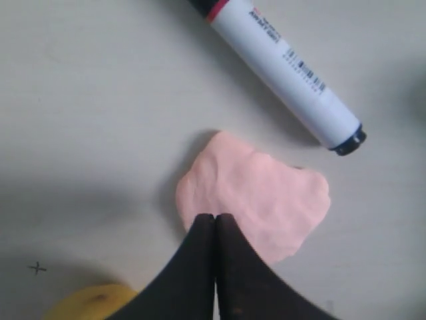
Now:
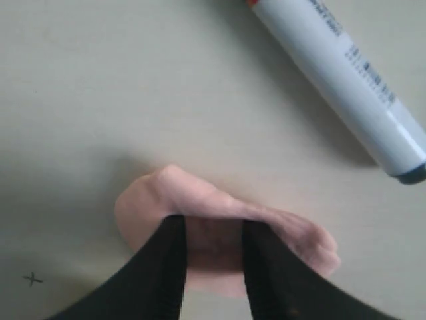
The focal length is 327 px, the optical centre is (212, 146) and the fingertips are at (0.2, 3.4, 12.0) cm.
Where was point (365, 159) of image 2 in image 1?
[311, 139]
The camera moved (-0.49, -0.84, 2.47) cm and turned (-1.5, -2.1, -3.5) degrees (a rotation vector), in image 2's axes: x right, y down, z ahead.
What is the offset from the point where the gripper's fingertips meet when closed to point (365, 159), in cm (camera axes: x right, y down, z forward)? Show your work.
In image 1: (311, 139)
Lens distortion: small
Without the rotation = (311, 139) rotated by (1.5, 2.1, 3.5) degrees = (325, 137)
Parallax in x = 325 - 365 = -40 px
Pixels from centre = 325 - 212 = 113 px
Depth = (focal length · move right - pixels from centre · move ahead) / parallax = (327 · (-0.49) - 113 · 2.47) / (-40) = (-160.23 - 279.11) / (-40) = -439.34 / (-40) = 11.0 cm
Right of the camera = (x - centre x) · depth / focal length = (365 - 212) · 11.0 / 327 = 5.1 cm
Down from the camera = (y - centre y) · depth / focal length = (159 - 146) · 11.0 / 327 = 0.4 cm
Offset = (right, down, depth) - fingertips = (5.1, 0.4, 11.0) - (0.2, 3.4, 12.0) = (4.9, -3.0, -1.0) cm
Between the fingers? no
